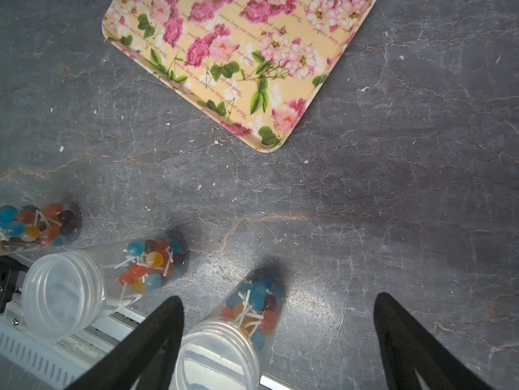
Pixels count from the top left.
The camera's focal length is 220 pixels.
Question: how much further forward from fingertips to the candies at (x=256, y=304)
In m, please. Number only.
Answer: 0.062

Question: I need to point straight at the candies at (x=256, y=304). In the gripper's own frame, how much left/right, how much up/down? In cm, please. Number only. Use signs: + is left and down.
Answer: [1.8, 7.6]

